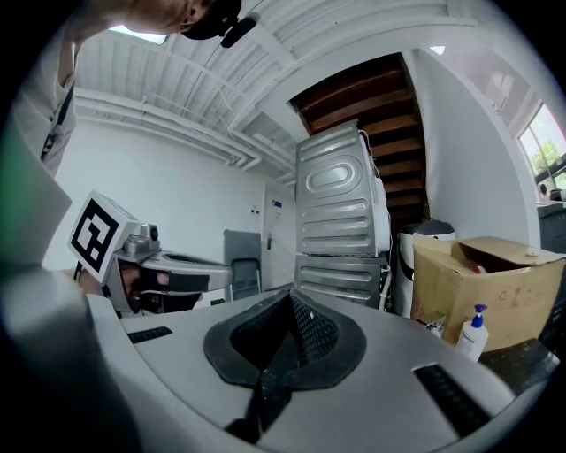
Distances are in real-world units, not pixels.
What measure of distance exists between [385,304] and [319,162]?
2.944 ft

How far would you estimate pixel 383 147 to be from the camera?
124.1cm

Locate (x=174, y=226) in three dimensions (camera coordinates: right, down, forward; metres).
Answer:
(-1.411, 0.017, 1.374)

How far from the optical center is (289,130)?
1507mm

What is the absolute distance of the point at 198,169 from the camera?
1.653 m

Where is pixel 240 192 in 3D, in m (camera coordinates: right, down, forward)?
(-0.814, -0.551, 2.170)

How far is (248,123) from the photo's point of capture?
1.410m

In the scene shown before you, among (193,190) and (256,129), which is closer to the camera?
(193,190)

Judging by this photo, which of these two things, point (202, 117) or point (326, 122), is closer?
point (326, 122)

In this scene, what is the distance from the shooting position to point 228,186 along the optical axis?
2.018 meters

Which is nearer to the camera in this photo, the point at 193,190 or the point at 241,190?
the point at 193,190

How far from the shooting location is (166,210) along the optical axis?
51.67 inches

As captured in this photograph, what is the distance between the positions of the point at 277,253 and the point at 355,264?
7.248 feet

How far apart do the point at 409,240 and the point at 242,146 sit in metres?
2.260

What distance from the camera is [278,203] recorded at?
286.5 centimetres

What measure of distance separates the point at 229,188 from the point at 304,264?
5.973 feet

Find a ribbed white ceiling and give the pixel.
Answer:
(181, 86)

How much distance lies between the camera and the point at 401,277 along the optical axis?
918 mm
